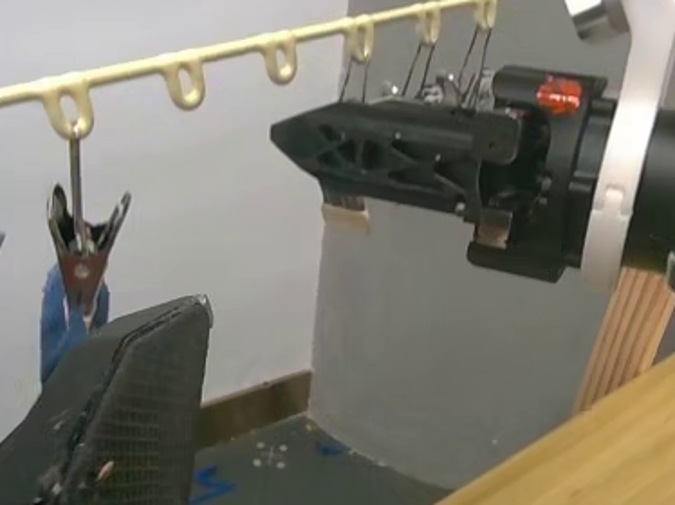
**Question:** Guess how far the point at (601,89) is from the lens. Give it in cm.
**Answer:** 19.4 cm

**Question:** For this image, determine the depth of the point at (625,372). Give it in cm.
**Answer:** 52.7 cm

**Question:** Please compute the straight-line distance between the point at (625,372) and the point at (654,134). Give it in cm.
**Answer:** 39.1 cm

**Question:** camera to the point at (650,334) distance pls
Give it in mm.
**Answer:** 508 mm

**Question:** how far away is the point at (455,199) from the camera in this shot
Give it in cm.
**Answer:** 20.3 cm

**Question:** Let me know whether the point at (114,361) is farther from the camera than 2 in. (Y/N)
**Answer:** Y

